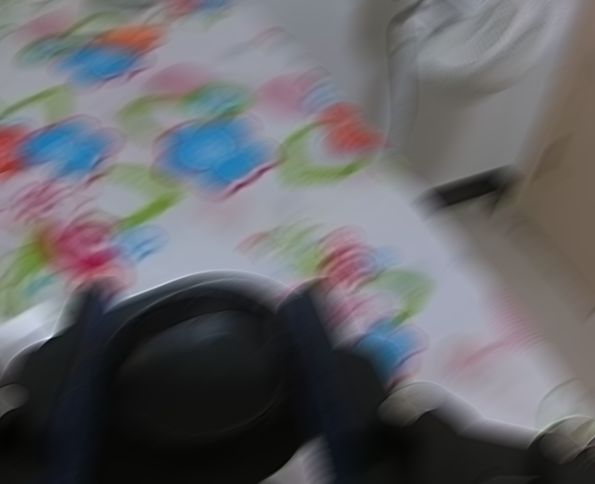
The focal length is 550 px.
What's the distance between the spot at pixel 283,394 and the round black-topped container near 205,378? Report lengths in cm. ~1.8 cm
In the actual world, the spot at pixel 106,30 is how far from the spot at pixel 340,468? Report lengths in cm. ~53.7 cm
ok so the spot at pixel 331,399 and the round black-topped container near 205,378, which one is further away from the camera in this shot the round black-topped container near 205,378
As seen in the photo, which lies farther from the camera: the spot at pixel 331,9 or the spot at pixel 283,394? the spot at pixel 331,9
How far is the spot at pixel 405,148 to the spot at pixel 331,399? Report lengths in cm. ~117.0 cm
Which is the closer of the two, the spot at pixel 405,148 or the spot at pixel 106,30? the spot at pixel 106,30
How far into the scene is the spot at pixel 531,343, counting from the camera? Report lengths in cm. ~31.4 cm
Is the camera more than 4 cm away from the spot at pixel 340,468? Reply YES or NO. YES
